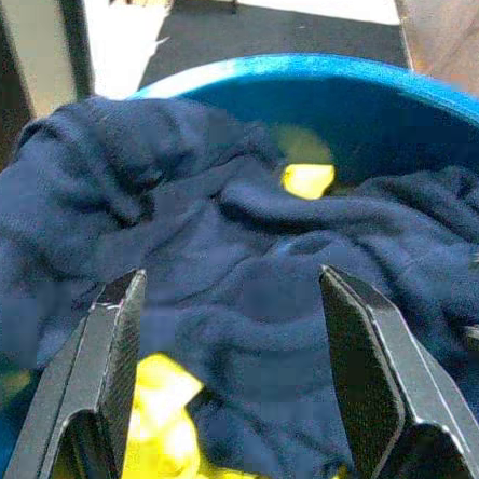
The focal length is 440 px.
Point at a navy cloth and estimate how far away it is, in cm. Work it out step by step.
Location: (164, 187)
Endpoints: (211, 458), (279, 183)
Apparent span = sqrt((279 - 211)^2 + (458 - 183)^2) = 283 px
True span: about 13.8 cm
Distance from the camera = focal length * true span / apparent span = 440 * 13.8 / 283 = 21.5 cm
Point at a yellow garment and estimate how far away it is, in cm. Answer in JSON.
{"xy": [164, 459], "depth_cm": 19.0}
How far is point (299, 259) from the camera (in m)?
0.196
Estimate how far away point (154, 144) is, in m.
0.200
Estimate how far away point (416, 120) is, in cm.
24.4
